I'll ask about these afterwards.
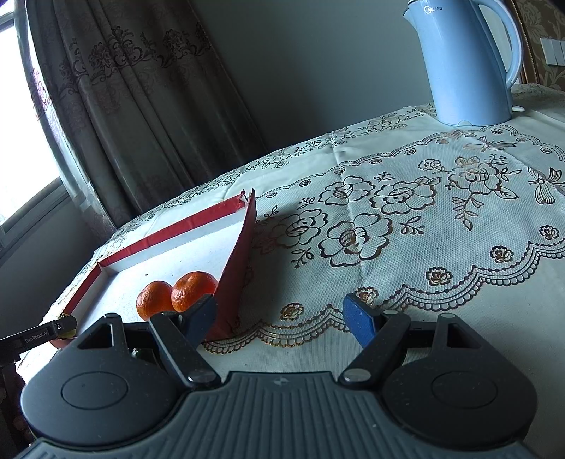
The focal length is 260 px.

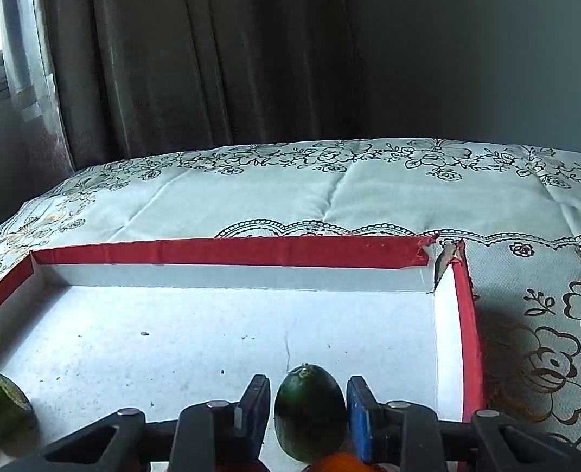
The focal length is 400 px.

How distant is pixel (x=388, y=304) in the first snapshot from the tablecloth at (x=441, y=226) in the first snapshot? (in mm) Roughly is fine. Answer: 86 mm
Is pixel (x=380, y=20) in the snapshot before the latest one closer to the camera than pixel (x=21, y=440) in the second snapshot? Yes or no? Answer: No
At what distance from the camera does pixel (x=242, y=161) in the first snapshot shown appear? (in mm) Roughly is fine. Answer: 1237 mm
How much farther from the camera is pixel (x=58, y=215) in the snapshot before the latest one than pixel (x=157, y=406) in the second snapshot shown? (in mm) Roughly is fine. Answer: 547 mm
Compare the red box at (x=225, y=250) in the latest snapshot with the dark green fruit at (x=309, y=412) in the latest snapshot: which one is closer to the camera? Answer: The dark green fruit
